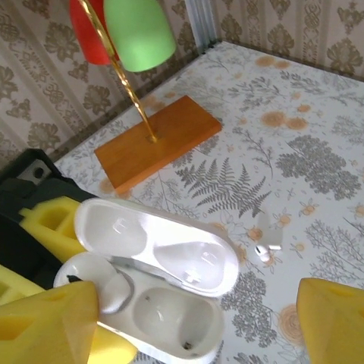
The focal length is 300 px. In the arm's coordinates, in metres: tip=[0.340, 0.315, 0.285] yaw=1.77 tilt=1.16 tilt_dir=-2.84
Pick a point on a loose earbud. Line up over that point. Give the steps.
Loose earbud: at (262, 251)
Where the gripper would land: (197, 294)
Gap right in the image ≈ 0.024 m
Gap up in the image ≈ 0.136 m
Image right, in the arm's axes = (cos(yaw), sin(yaw)) = (cos(1.77), sin(1.77)) = (-0.198, 0.980)
Image up, in the arm's axes = (-sin(yaw), cos(yaw)) = (-0.980, -0.198)
Move = gap right × image right + gap up × image up = 0.024 × (-0.198, 0.980) + 0.136 × (-0.980, -0.198) = (-0.138, -0.003) m
Goal = tip + move = (0.340, 0.315) + (-0.138, -0.003) = (0.202, 0.312) m
Length of the move = √((-0.138)² + (-0.003)²) = 0.138 m
Lined up already (within 0.02 m)? 0.138 ≥ 0.02, so no
